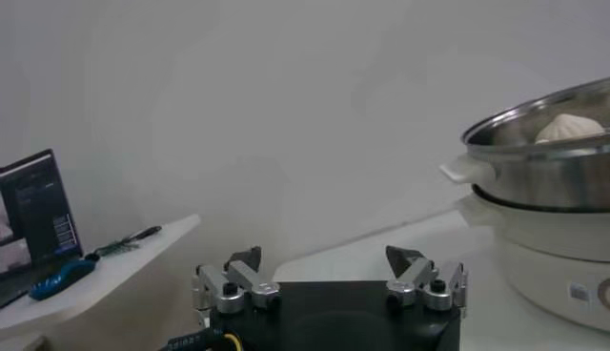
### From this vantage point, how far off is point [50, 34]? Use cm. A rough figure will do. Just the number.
76

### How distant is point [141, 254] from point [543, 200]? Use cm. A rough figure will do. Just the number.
59

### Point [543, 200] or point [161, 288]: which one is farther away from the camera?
point [161, 288]

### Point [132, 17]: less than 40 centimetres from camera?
no

